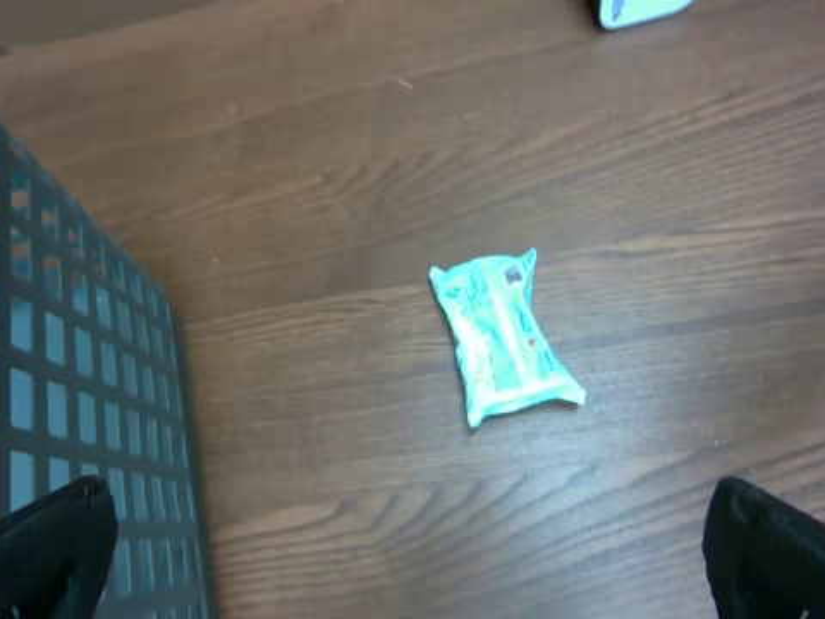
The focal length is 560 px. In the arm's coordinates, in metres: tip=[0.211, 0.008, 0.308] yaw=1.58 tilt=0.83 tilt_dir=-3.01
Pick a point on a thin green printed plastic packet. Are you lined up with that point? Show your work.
Thin green printed plastic packet: pixel (514, 375)
Going straight down, the gripper lands at: (461, 521)
Offset right in the image ~ 0.041 m
Offset up in the image ~ 0.096 m
Image right, in the arm's axes = (cos(yaw), sin(yaw)) = (cos(1.58), sin(1.58)) = (-0.009, 1.000)
Image up, in the arm's axes = (-sin(yaw), cos(yaw)) = (-1.000, -0.009)
Move = offset right * image right + offset up * image up = 0.041 * (-0.009, 1.000) + 0.096 * (-1.000, -0.009) = (-0.096, 0.040) m
Target = tip + move = (0.211, 0.008) + (-0.096, 0.040) = (0.115, 0.048) m
Distance to move = sqrt((-0.096)**2 + 0.040**2) = 0.104 m
Lined up (within 0.02 m)? 0.104 >= 0.02, so no
